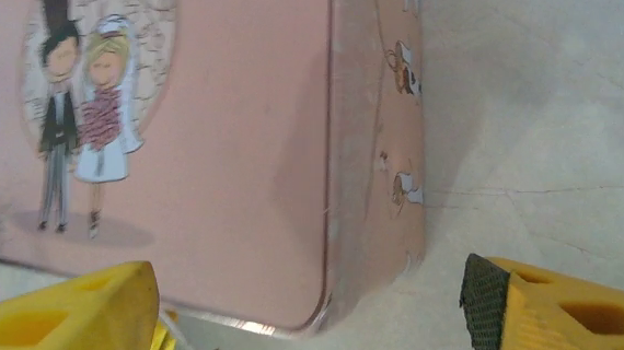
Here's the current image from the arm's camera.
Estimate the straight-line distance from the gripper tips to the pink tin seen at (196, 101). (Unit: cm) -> 8 cm
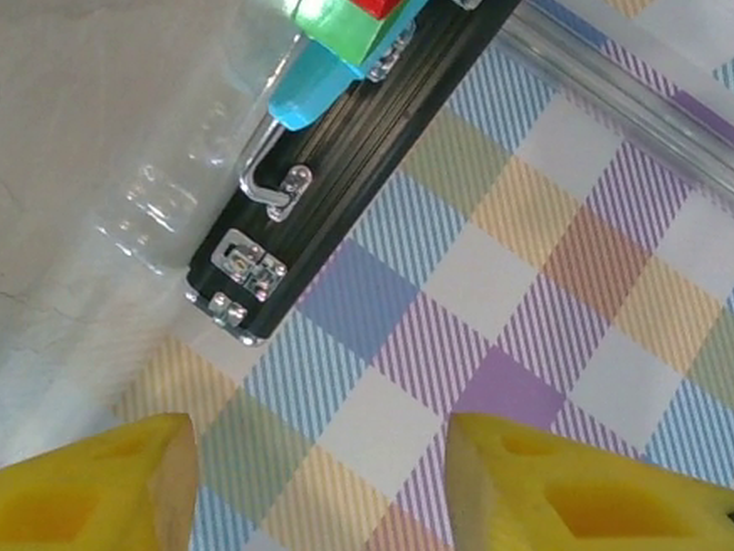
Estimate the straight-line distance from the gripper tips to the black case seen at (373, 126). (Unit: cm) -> 26 cm
